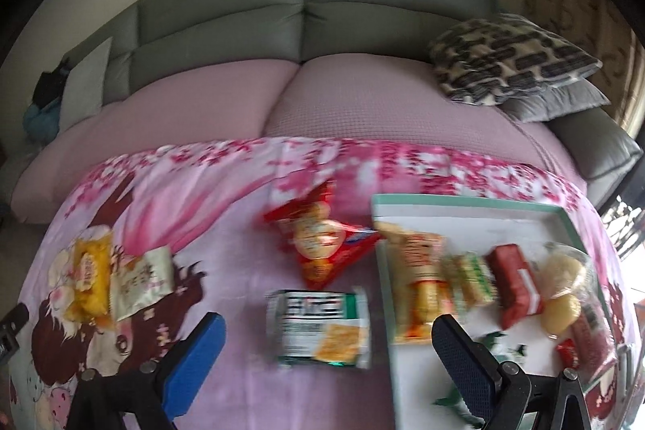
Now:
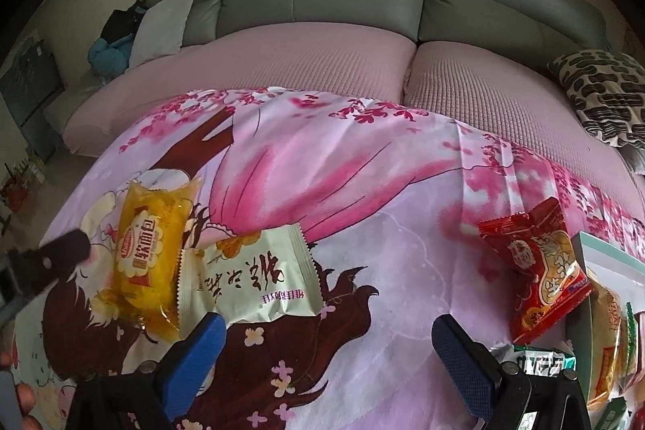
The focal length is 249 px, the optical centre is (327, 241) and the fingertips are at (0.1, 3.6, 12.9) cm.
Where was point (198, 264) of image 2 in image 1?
[118, 279]
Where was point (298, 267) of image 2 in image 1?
[163, 268]
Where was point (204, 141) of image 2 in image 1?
[117, 203]
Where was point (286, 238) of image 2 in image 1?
[159, 253]
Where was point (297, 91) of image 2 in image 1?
[177, 147]
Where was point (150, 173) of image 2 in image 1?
[87, 231]
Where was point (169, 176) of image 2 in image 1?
[98, 230]
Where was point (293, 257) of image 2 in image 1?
[162, 263]
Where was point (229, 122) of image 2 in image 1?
[131, 184]
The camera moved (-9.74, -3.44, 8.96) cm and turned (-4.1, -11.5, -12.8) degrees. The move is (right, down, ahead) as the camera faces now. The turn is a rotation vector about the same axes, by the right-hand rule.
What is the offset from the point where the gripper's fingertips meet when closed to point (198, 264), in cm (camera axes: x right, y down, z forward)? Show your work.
Match in image 1: (118, 279)
Lens distortion: too large to triangulate
Estimated depth ~ 14.2 cm
Right of the camera ~ -8.1 cm
Down from the camera ~ 1.4 cm
Offset = (right, down, depth) - fingertips = (-8.1, 1.4, 14.2) - (0.1, 3.6, 12.9) = (-8.2, -2.2, 1.3) cm
Between the fingers? no
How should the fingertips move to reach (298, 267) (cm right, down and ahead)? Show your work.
Match in image 1: (163, 268)
Lens distortion: too large to triangulate
Estimated depth ~ 13.5 cm
Right of the camera = (x - centre x) * depth / focal length = (298 - 327) * 13.5 / 249 = -1.6 cm
Down from the camera = (y - centre y) * depth / focal length = (267 - 241) * 13.5 / 249 = 1.4 cm
Offset = (right, down, depth) - fingertips = (-1.6, 1.4, 13.5) - (0.1, 3.6, 12.9) = (-1.7, -2.2, 0.6) cm
Between the fingers? no
